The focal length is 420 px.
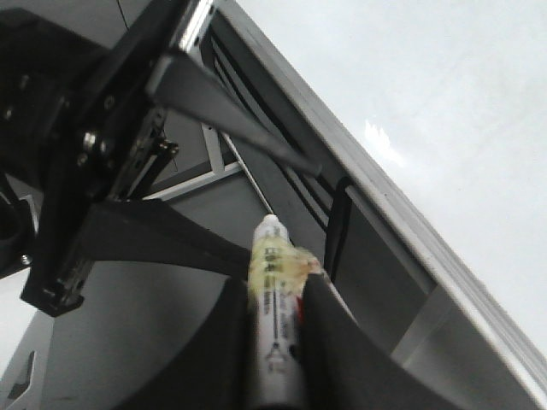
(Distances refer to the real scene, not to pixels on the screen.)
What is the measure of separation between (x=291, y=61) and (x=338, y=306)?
32.8 cm

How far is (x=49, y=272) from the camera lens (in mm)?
181

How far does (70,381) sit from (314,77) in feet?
3.538

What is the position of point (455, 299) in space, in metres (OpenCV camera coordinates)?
(0.108, 0.063, 0.256)

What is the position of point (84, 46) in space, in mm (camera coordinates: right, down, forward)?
(-73, -57, 159)

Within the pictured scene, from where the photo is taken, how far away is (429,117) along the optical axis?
0.957 feet

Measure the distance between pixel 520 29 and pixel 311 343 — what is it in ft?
0.872

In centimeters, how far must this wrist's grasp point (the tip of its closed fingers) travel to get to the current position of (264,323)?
2.3

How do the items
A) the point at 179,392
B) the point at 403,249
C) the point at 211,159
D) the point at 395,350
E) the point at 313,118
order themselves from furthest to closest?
the point at 211,159, the point at 395,350, the point at 313,118, the point at 403,249, the point at 179,392

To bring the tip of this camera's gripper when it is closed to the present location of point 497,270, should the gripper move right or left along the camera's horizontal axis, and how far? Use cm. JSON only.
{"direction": "right", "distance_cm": 12.9}

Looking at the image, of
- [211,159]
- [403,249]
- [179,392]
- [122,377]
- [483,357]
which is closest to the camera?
[179,392]

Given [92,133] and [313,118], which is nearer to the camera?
[92,133]

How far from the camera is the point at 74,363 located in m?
1.111

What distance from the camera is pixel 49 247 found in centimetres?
17.3

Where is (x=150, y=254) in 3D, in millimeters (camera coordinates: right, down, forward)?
(-51, 24, 170)

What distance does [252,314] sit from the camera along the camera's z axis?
0.326 ft

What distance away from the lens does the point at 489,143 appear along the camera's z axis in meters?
0.264

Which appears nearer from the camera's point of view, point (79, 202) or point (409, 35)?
point (79, 202)

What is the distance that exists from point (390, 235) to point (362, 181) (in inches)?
1.76

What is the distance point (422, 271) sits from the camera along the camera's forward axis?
0.934ft

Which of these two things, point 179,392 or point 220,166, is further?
point 220,166

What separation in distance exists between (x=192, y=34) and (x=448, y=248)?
7.77 inches

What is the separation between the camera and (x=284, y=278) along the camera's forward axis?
4.23 inches

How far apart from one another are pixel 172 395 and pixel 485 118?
0.265 m

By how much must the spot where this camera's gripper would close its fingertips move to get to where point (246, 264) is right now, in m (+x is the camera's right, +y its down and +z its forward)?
(-0.013, -0.005, 0.049)

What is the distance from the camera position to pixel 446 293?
0.853 feet

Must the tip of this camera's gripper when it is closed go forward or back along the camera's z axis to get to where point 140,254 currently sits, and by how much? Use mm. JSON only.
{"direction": "forward", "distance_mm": 54}
